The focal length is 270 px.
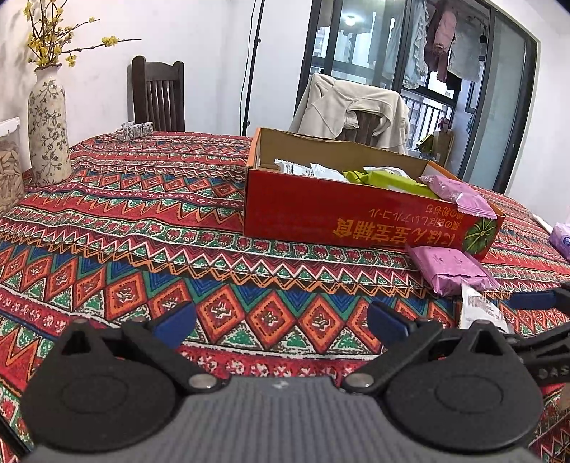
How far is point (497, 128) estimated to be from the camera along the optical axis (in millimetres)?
1891

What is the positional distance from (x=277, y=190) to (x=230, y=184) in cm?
15.8

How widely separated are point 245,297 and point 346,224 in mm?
122

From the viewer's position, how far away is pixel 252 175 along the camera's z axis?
8.94 inches

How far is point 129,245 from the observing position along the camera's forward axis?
21.8 centimetres

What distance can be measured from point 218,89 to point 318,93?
931mm

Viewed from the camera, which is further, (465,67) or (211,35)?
(465,67)

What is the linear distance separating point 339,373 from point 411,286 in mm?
127

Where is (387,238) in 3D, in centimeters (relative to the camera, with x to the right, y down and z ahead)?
(10.8, 0.7, 26.9)

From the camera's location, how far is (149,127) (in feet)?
1.91

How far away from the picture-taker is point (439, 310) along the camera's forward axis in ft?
0.68

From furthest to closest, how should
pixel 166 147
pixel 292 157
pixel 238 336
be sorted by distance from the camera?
pixel 166 147, pixel 292 157, pixel 238 336

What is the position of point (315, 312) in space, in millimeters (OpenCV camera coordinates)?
(23, 60, 191)

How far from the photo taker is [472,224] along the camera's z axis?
0.26 m

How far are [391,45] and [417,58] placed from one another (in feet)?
1.87

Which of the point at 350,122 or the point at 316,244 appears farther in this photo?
the point at 350,122

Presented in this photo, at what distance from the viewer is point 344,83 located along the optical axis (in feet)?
3.52

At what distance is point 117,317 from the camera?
0.495 ft

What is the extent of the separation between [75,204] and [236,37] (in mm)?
1791

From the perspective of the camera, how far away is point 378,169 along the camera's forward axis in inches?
16.02

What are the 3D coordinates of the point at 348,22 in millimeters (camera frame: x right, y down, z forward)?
(495, -1614, 1559)

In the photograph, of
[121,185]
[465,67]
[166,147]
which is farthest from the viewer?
[465,67]

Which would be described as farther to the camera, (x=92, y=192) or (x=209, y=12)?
(x=209, y=12)
